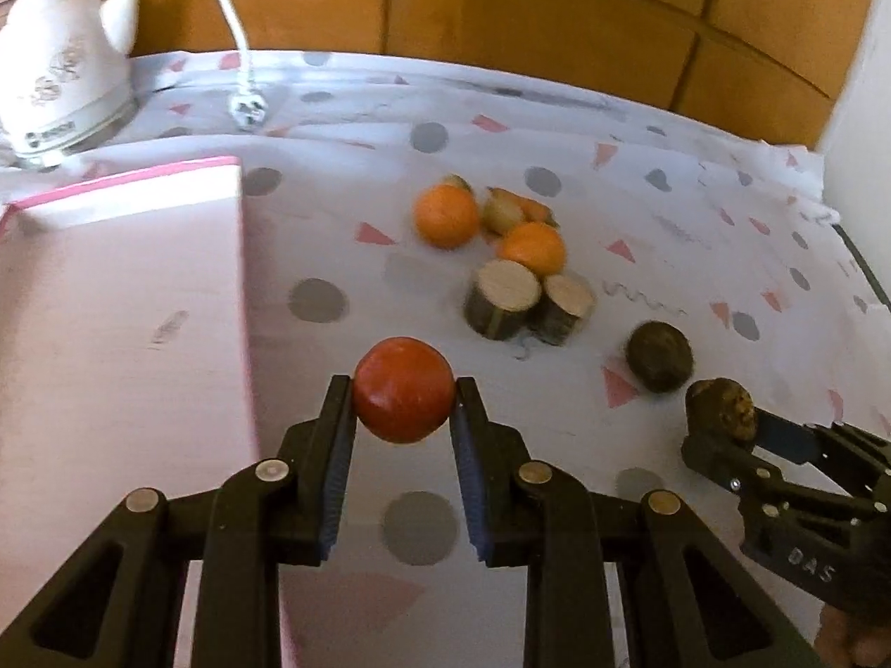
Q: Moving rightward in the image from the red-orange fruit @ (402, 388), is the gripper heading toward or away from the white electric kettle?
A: Away from.
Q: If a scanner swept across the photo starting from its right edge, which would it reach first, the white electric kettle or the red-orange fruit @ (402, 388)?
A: The red-orange fruit.
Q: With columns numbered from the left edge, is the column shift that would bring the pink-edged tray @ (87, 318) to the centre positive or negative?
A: Positive.
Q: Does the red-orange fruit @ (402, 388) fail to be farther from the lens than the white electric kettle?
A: Yes.
